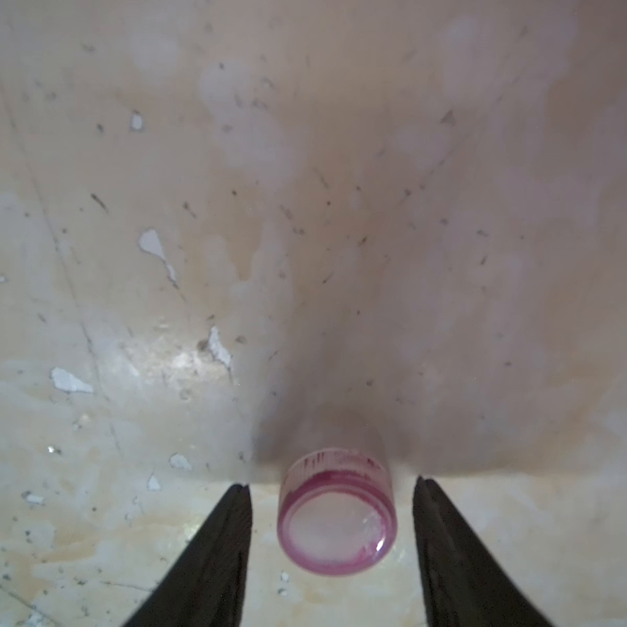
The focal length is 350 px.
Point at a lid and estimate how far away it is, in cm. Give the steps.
Location: (336, 523)
Opposite edges: (278, 512), (396, 512)
Size in the image = 396 − 278 = 118 px
Real size ≈ 3.1 cm
Distance = focal length × real size ÷ size in the image = 350 × 3.1 ÷ 118 = 9.2 cm
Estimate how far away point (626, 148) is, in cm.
7.6
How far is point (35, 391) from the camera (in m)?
0.091
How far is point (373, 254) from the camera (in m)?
0.082
